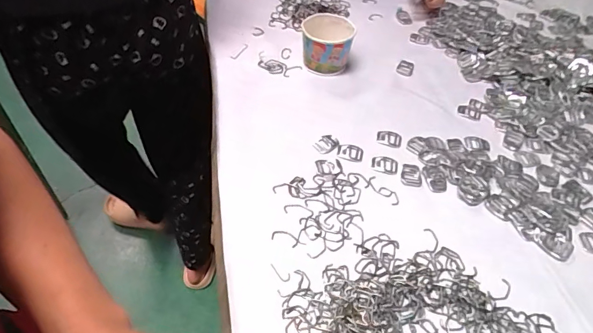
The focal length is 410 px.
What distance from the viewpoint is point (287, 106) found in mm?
679

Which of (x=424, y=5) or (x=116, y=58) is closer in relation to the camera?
(x=116, y=58)

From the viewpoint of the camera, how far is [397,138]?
64.5cm

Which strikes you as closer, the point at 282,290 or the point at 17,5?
the point at 282,290

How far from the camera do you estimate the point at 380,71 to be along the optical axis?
2.509 feet

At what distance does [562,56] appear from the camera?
0.81 m

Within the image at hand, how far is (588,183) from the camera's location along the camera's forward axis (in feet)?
2.01

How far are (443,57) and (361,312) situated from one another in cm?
58.1

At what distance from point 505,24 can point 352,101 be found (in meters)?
0.47

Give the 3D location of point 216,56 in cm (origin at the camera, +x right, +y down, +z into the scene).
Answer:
(-14.2, -19.7, 72.8)

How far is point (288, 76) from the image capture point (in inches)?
28.72

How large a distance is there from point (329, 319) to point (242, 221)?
0.16 meters

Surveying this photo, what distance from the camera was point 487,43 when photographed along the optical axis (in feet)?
2.71

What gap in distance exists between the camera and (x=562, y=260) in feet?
1.69

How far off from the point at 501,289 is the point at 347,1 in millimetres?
678

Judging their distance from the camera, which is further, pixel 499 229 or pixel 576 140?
pixel 576 140

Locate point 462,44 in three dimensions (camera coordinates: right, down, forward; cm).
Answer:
(33.4, -24.6, 82.0)

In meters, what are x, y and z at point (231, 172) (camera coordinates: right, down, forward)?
(-0.092, 0.009, 0.576)

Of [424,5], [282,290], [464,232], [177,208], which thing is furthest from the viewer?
[177,208]

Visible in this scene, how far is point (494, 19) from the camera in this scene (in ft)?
3.01

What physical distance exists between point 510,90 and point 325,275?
514 millimetres

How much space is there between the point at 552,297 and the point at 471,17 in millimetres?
651

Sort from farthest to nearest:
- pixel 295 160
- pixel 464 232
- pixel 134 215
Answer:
pixel 134 215 → pixel 295 160 → pixel 464 232
